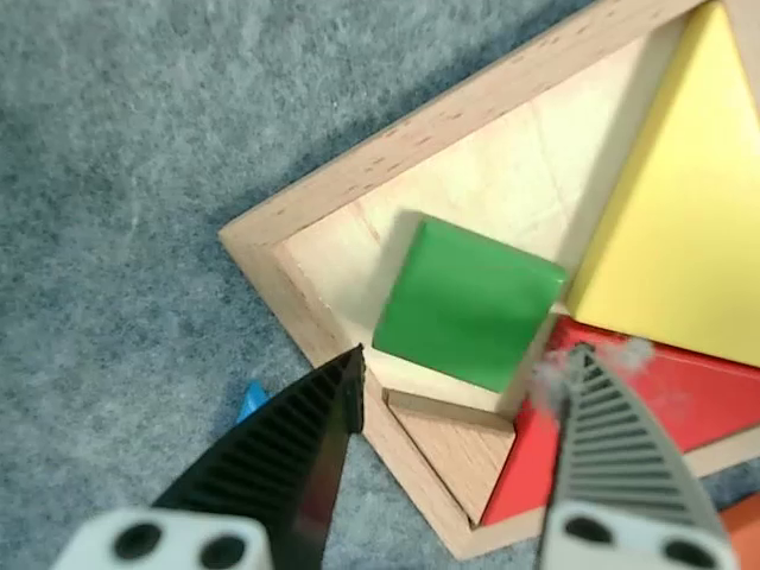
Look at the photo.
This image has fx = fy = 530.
- Up or down: where is the green square at [470, 299] in the image relative to the wooden tray at [513, 157]? Return JSON.
- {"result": "down"}
- The green square at [470, 299] wider than 20mm? Return JSON.
- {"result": true}
